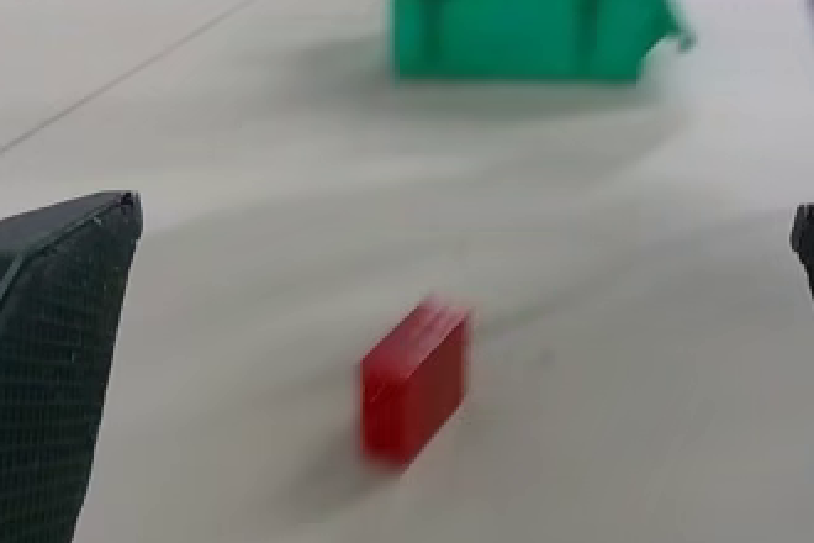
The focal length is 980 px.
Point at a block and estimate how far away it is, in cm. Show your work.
Location: (413, 371)
Endpoints: (414, 309), (414, 455)
Size in pixels = 455 - 309 = 146 px
True size ~ 4.3 cm
Depth = focal length * true size / size in pixels = 980 * 4.3 / 146 = 28.9 cm
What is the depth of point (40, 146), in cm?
48.3
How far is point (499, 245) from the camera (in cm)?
39.2
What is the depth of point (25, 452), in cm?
7.1
